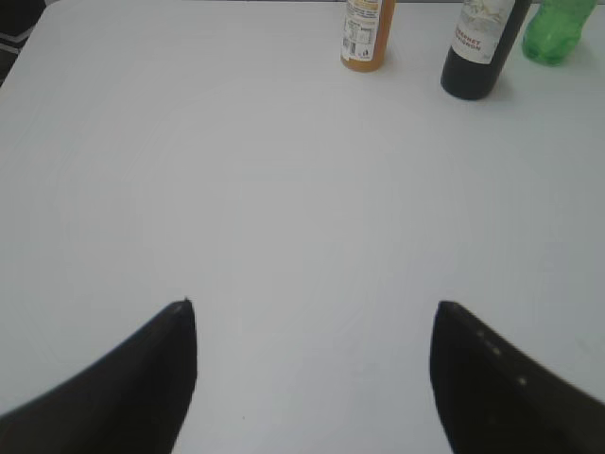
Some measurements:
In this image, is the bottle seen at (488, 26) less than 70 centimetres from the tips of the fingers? Yep.
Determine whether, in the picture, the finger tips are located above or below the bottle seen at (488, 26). Below.
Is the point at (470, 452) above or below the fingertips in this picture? Below.
